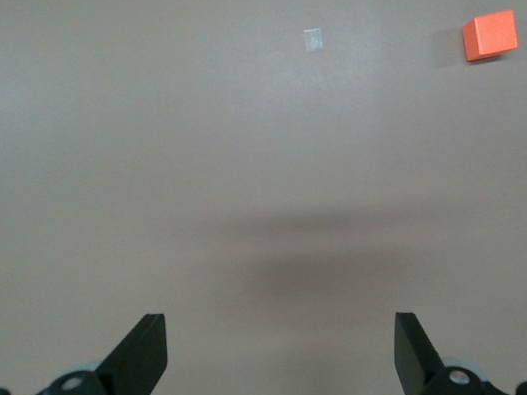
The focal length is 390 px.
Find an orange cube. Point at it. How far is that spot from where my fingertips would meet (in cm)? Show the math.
Where the fingertips would meet: pixel (281, 320), depth ~ 16.4 cm
Orange cube: pixel (489, 35), depth ~ 50.2 cm
Ahead = object depth - fingertip depth = 50.2 - 16.4 = 33.8 cm
Right of the fingertips ~ 25.0 cm
Down from the fingertips ~ -24.4 cm
Distance = sqrt(ahead**2 + right**2 + down**2) = sqrt(33.8**2 + 25.0**2 + (-24.4)**2) = 48.6 cm
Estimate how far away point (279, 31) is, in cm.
55.7
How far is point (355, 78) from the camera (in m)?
0.560
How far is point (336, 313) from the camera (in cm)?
60.4
